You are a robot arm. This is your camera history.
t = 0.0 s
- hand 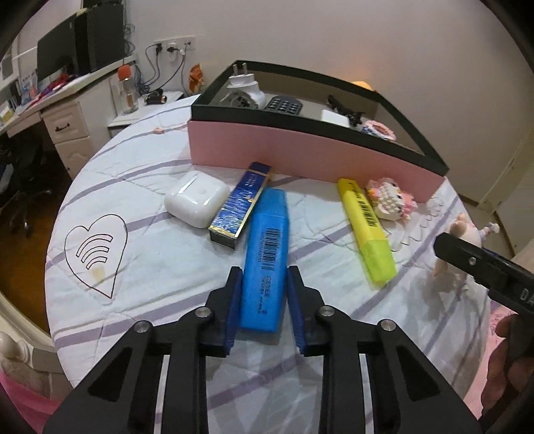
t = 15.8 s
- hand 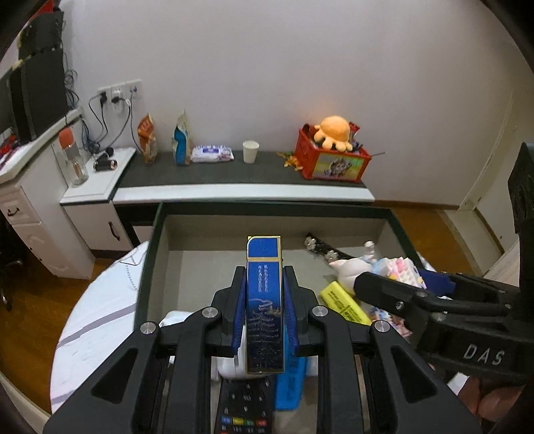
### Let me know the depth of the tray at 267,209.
It's roughly 0.21 metres from the lens.

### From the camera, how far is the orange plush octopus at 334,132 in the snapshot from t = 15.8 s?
Around 0.80 metres.

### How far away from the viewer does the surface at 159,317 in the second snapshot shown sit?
Roughly 0.15 metres.

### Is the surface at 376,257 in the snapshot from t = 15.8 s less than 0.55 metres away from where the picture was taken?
yes

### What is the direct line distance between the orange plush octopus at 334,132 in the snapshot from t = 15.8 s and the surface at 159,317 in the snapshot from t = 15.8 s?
Best guess: 0.90 metres.

